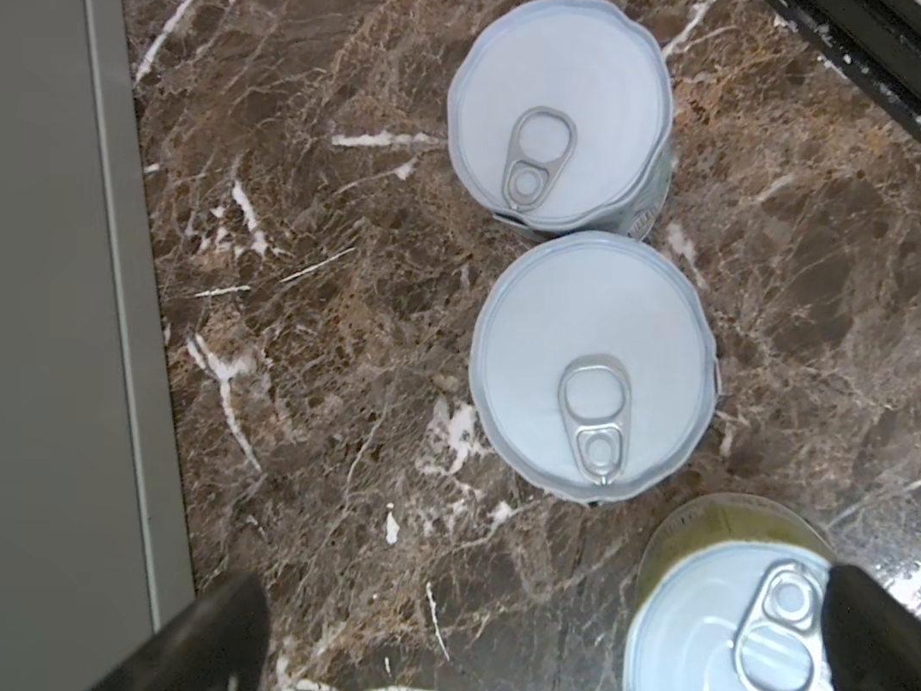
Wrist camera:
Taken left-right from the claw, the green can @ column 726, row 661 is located 0.050 metres to the right.
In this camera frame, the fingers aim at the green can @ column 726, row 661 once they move down.
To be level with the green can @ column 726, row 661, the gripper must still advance 0.032 metres.
